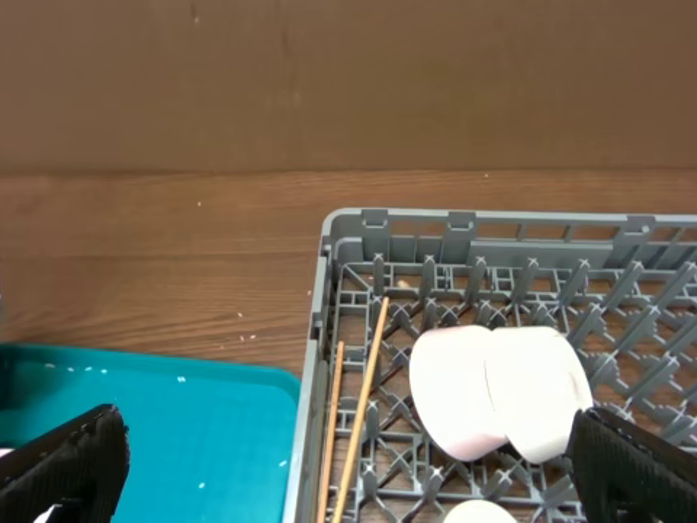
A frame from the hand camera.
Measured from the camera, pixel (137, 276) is 617 millimeters away.
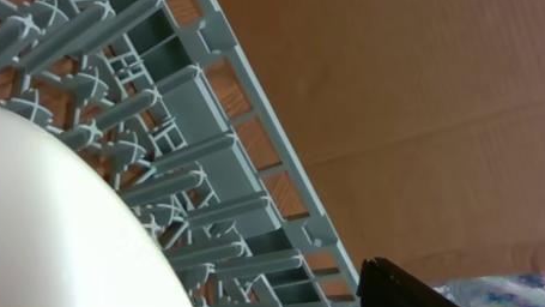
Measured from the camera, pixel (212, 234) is 324 millimeters away.
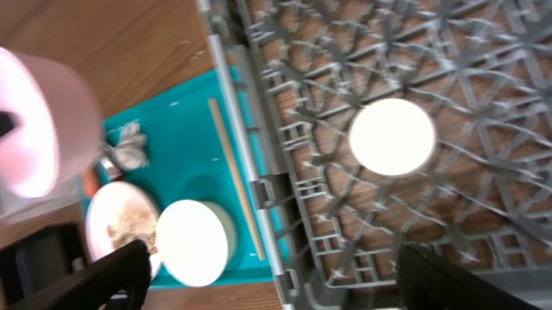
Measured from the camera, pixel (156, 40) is 467 millimeters away.
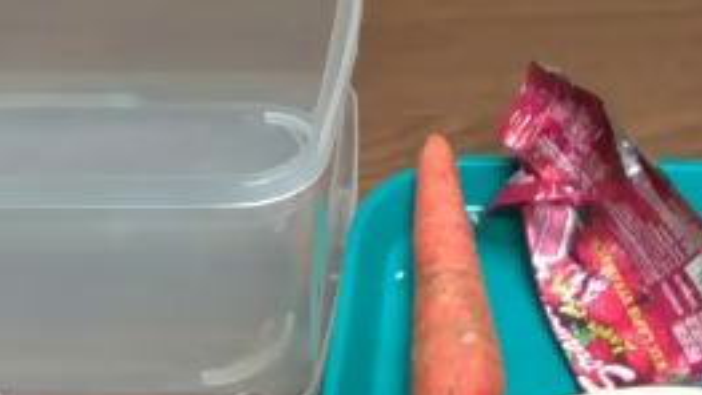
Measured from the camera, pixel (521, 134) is 313 millimeters away.
